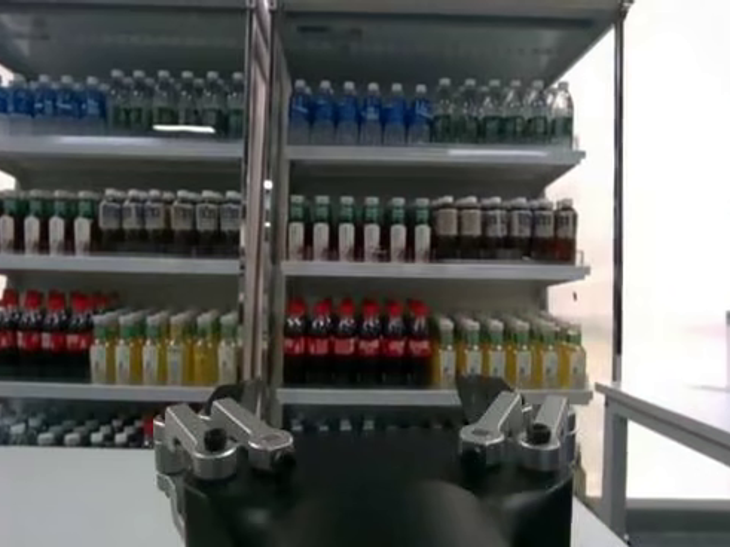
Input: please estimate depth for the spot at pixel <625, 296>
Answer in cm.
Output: 198.3 cm.
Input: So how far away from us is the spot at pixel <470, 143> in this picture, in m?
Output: 1.472 m.
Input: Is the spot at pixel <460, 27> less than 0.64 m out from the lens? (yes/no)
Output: No.
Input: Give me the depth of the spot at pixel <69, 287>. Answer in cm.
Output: 163.6 cm.
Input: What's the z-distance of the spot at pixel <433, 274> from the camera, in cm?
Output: 137.9 cm.
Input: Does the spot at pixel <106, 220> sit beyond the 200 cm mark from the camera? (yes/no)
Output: No.
